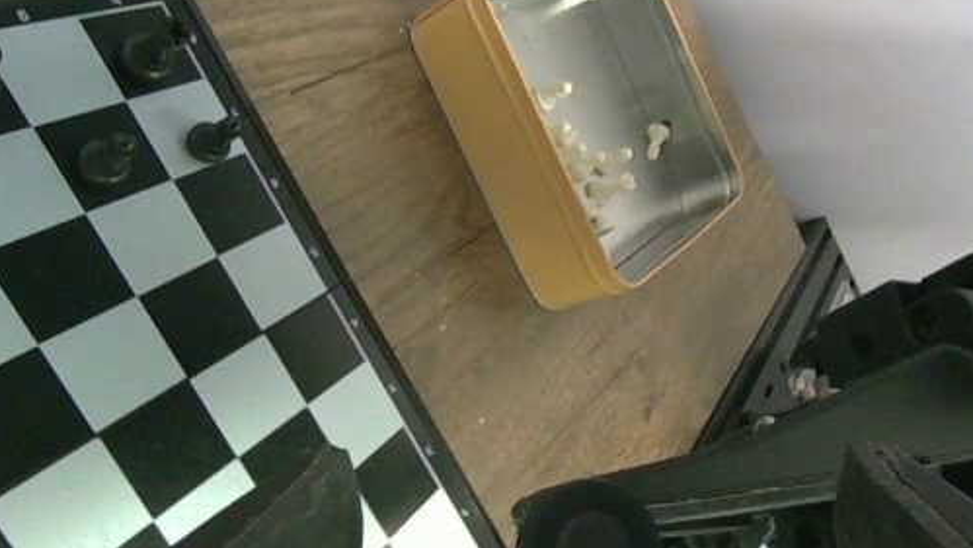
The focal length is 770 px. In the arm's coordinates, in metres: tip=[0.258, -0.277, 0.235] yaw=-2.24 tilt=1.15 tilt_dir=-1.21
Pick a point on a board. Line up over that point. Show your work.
Board: at (168, 328)
Spot straight below the gripper: (582, 493)
Error right in the picture ≈ 0.015 m (measured parallel to the ground, though from here the point appears left of the landing spot)
Error up in the picture ≈ 0.070 m
Picture right, in the arm's axes = (cos(yaw), sin(yaw)) = (cos(-2.24), sin(-2.24)) = (-0.620, -0.784)
Picture up, in the arm's axes = (-sin(yaw), cos(yaw)) = (0.784, -0.620)
Move = error right · picture right + error up · picture up = 0.015 · (-0.620, -0.784) + 0.070 · (0.784, -0.620) = (0.046, -0.055) m
Goal = tip + move = (0.258, -0.277) + (0.046, -0.055) = (0.304, -0.332) m
Distance to move = √(0.046² + (-0.055)²) = 0.072 m
Lined up before the move (within 0.02 m)? 0.072 ≥ 0.02, so no
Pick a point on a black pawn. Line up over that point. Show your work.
Black pawn: at (207, 139)
Spot straight below the gripper: (582, 493)
Error right in the picture ≈ 0.009 m (measured parallel to the ground, though from here the point appears left of the landing spot)
Error up in the picture ≈ 0.140 m
Picture right, in the arm's axes = (cos(yaw), sin(yaw)) = (cos(-2.24), sin(-2.24)) = (-0.620, -0.784)
Picture up, in the arm's axes = (-sin(yaw), cos(yaw)) = (0.784, -0.620)
Move = error right · picture right + error up · picture up = 0.009 · (-0.620, -0.784) + 0.140 · (0.784, -0.620) = (0.104, -0.094) m
Goal = tip + move = (0.258, -0.277) + (0.104, -0.094) = (0.362, -0.371) m
Distance to move = √(0.104² + (-0.094)²) = 0.140 m
Lined up before the move (within 0.02 m)? 0.140 ≥ 0.02, so no
